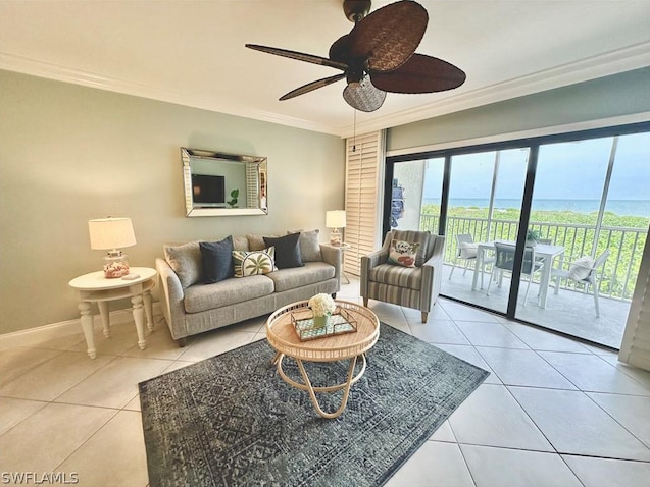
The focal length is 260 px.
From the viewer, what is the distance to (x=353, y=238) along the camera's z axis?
449cm

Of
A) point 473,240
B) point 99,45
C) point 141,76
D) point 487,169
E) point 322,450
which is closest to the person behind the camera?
point 322,450

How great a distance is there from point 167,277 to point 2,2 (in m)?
1.93

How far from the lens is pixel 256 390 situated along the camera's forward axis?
1789 millimetres

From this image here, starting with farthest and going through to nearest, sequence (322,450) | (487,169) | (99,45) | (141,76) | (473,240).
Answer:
(473,240), (487,169), (141,76), (99,45), (322,450)

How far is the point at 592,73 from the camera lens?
208cm

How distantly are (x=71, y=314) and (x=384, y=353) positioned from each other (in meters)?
3.03

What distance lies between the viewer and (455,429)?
4.93 ft

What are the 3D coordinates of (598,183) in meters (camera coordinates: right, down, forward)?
(2.89, -0.63, 2.71)

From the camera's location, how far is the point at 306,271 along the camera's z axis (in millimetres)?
3042

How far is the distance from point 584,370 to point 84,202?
4.60 m

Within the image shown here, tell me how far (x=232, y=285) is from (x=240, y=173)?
156 cm

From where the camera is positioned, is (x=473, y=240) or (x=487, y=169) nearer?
(x=487, y=169)

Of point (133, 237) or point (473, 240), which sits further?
point (473, 240)

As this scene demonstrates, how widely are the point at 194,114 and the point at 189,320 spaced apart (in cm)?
227

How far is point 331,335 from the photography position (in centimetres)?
169

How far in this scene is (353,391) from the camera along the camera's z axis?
70.2 inches

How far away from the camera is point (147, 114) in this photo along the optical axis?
2641 millimetres

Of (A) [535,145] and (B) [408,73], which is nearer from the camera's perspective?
(B) [408,73]

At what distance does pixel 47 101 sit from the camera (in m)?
2.20

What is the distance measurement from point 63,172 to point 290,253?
226 centimetres

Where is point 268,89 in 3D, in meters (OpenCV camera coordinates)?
(-0.59, -1.62, 2.67)

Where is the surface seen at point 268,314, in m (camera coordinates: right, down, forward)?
(-0.64, 0.81, 2.90)
